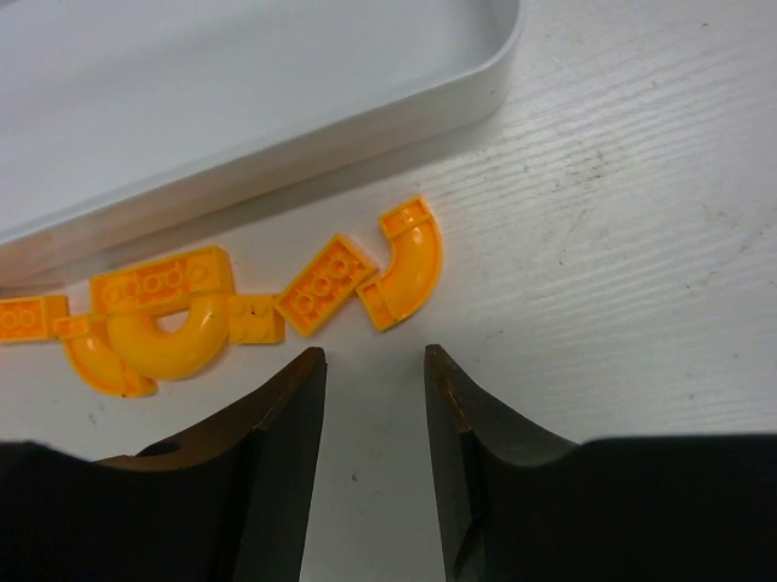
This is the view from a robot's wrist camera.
If someone pokes the right side of the orange arch at column 170, row 338 from the camera's perspective, does it slide closer or farther with respect to the flat orange brick at column 324, row 284?
Answer: Farther.
Hauling the flat orange brick at column 324, row 284 over to the orange arch at column 170, row 338, which side of the flat orange brick at column 324, row 284 is the trailing side, right or left?
Answer: Right.
I want a half-size crop that excludes the small square plate at column 256, row 320. Which half do I discard, left or right?
Answer: Left.
Is a small rightward camera yaw a good way to centre the small square plate at column 256, row 320?
Answer: No.
